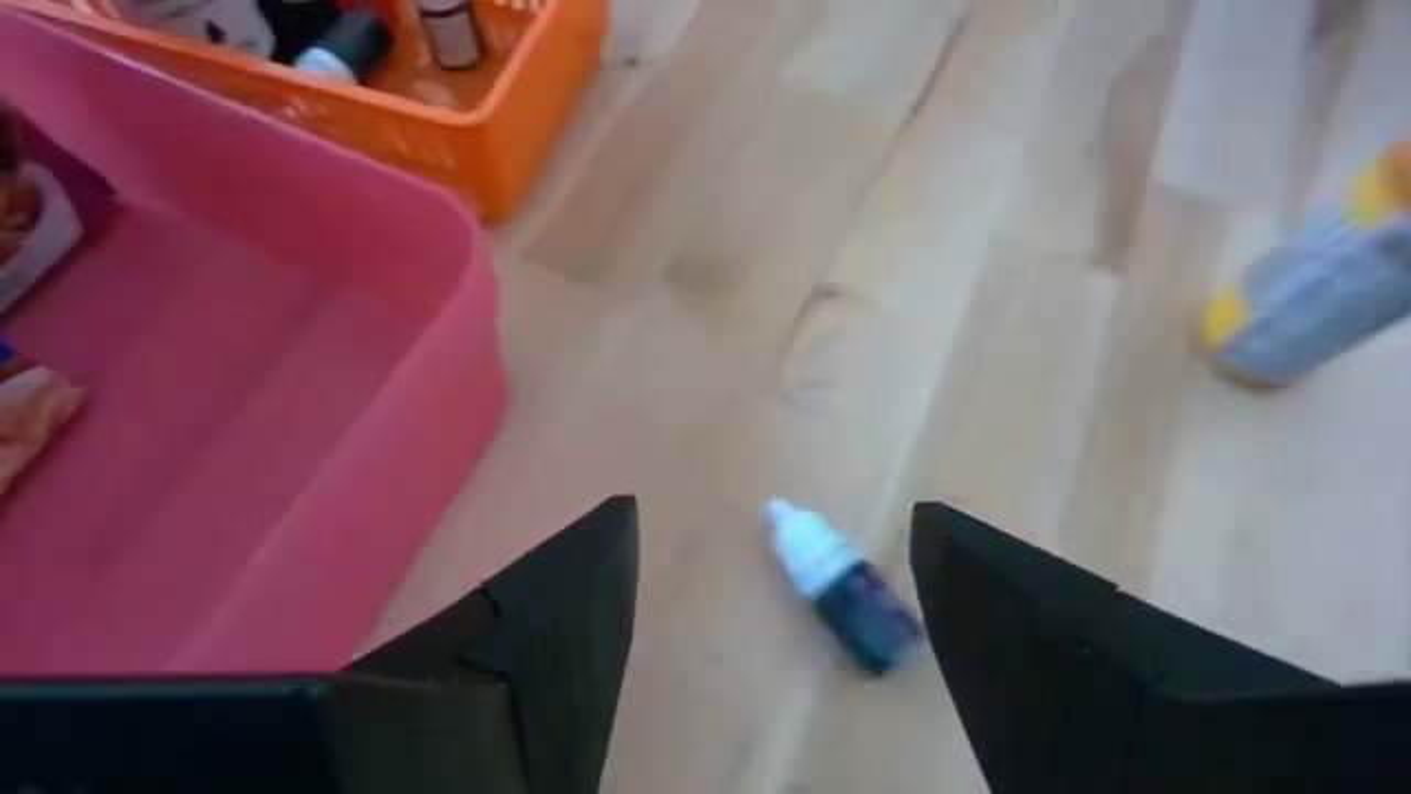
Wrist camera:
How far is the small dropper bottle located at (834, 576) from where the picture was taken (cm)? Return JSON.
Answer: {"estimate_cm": 17.4}
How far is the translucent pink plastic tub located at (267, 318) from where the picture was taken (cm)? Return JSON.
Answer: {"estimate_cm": 21.4}
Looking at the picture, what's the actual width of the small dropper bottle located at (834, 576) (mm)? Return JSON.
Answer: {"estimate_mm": 16}
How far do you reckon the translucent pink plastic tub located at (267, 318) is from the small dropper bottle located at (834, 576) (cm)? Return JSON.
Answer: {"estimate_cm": 18.2}
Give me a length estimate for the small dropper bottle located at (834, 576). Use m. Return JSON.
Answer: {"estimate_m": 0.050}
